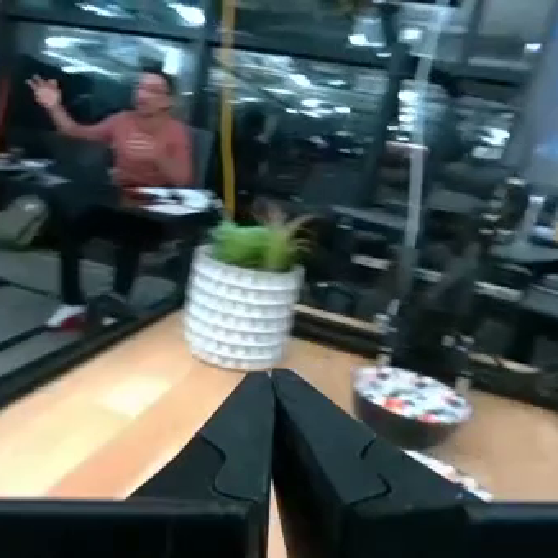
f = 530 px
Someone wants to drag the potted green plant to the bowl @ (417, 401). Do they drag it right or left in the picture? -> Right
Down or up in the picture: which way must the potted green plant go to end up at the bowl @ (417, 401)? -> Down
Does the potted green plant measure more than 31 cm in width? -> Nope
